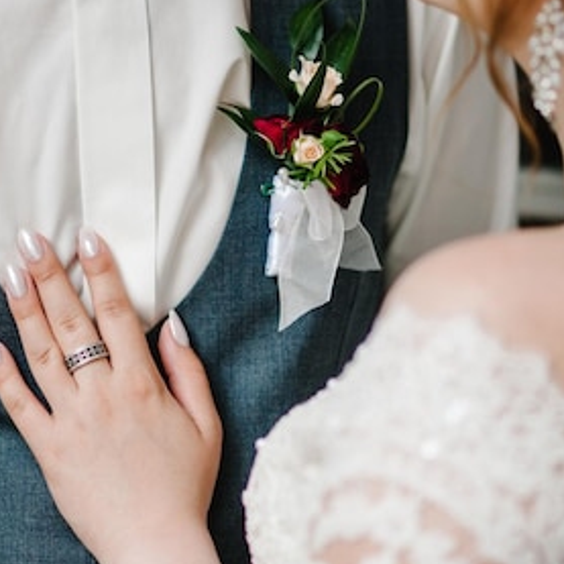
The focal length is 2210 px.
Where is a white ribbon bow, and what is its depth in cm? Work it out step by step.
Position in the image: (312, 243)
Edge pixels: (306, 312), (318, 182)
Size in pixels = √((318 − 306)² + (312 − 182)²) = 131 px
True size ≈ 6.4 cm
Distance = focal length × true size / size in pixels = 2210 × 6.4 / 131 = 108.0 cm
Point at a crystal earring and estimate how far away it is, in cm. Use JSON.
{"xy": [548, 53], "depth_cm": 93.4}
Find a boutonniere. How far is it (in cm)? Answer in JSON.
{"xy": [314, 155], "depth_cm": 107.5}
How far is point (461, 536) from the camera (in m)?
0.843
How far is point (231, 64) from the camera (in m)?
1.093
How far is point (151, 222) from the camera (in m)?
1.071
